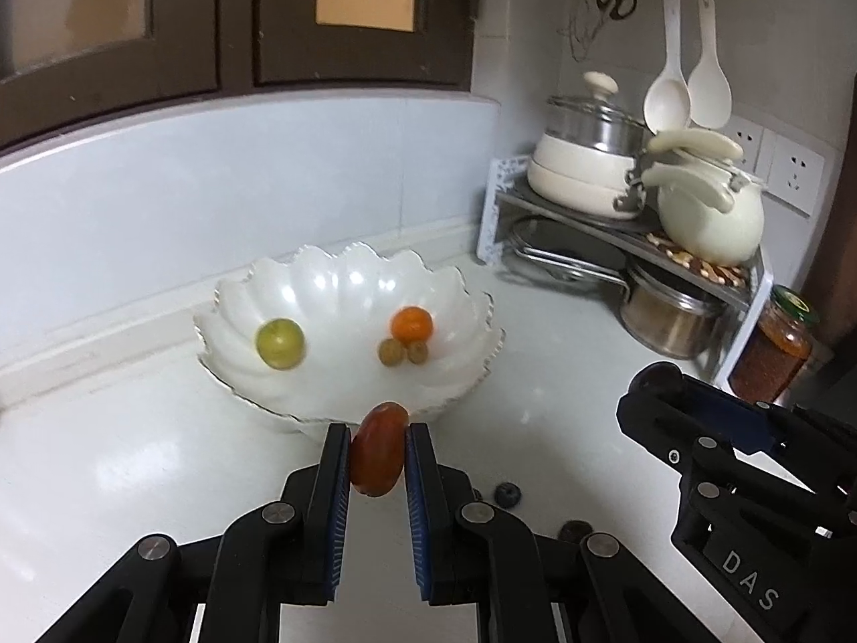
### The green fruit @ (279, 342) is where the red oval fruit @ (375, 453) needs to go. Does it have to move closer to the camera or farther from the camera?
Farther.

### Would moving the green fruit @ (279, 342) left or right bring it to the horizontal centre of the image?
Right.

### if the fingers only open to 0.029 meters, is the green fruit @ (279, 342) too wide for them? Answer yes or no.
Yes.

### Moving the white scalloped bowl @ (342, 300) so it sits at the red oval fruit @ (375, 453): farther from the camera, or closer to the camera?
Closer.

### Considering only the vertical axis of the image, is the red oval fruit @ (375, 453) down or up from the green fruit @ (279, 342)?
Down.

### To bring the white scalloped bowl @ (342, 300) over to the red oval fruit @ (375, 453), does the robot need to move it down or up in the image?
Down.

